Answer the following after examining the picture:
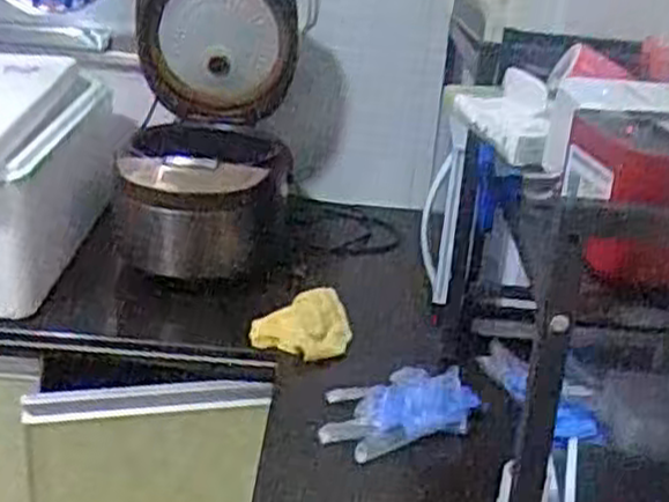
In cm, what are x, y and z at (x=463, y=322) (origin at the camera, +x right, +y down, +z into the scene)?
(17.8, 9.8, 124.6)

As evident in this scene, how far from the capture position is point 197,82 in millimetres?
1636

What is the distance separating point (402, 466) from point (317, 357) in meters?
0.231

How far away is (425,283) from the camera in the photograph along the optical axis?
4.271ft

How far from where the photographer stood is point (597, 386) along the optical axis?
1.020 metres

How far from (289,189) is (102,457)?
0.513m

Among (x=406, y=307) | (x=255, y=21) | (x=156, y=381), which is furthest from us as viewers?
(x=255, y=21)

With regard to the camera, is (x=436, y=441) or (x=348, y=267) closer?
(x=436, y=441)

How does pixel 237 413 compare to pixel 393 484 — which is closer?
pixel 393 484

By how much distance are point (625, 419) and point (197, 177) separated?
24.80 inches

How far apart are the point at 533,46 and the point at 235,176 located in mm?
440

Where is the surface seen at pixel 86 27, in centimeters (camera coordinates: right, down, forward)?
(-43.3, -39.0, 160.0)

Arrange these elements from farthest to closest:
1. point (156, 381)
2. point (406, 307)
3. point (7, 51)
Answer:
point (7, 51) → point (406, 307) → point (156, 381)

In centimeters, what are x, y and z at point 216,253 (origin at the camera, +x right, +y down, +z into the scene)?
(-17.3, 0.4, 134.0)

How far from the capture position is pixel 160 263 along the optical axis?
1380 mm

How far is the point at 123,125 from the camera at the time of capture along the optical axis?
1689 millimetres

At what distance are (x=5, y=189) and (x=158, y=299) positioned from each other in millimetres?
363

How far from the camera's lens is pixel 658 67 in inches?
40.02

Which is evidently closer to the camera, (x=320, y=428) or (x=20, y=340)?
(x=320, y=428)

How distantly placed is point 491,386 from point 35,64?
3.113 ft

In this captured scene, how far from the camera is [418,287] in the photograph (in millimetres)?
1316

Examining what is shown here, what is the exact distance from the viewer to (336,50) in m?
1.627

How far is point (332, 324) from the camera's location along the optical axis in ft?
3.976
